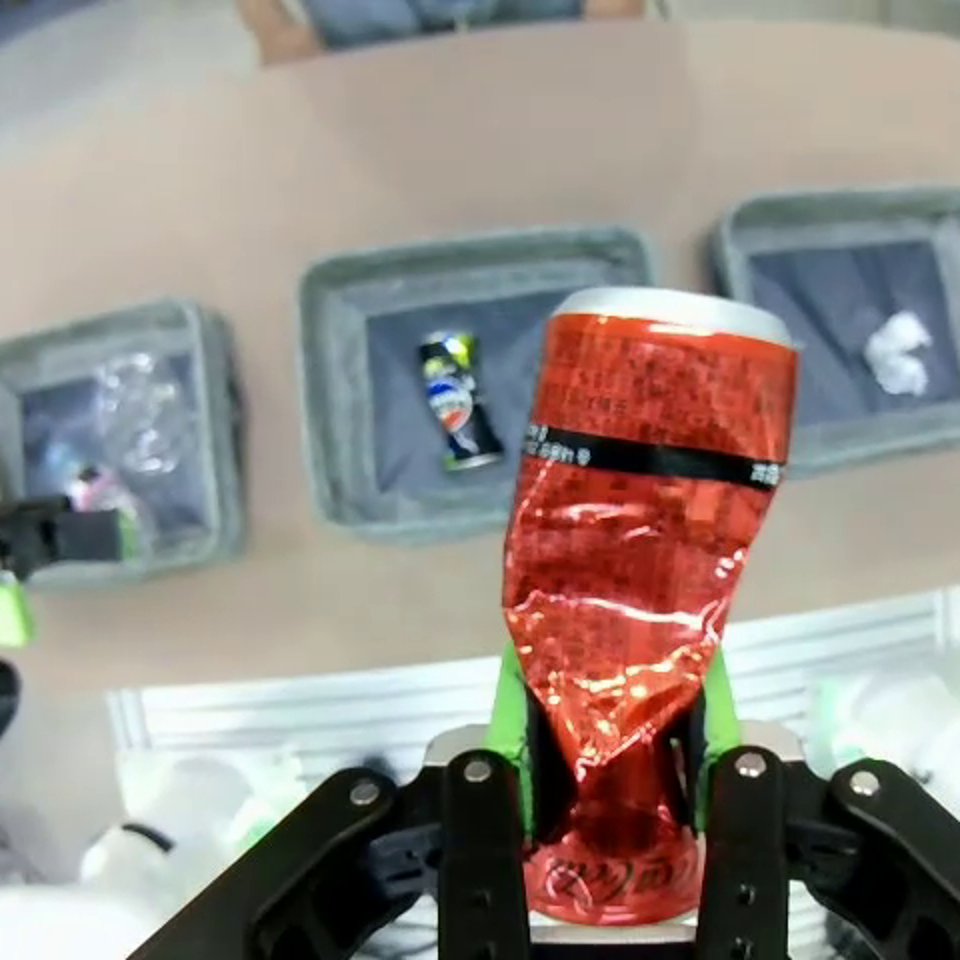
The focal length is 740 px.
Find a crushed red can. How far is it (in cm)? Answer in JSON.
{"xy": [663, 415], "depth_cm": 12.5}
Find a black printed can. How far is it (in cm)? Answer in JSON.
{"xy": [449, 355], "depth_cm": 57.4}
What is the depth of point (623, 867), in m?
0.133
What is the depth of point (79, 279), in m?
0.612
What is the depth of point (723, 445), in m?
0.126
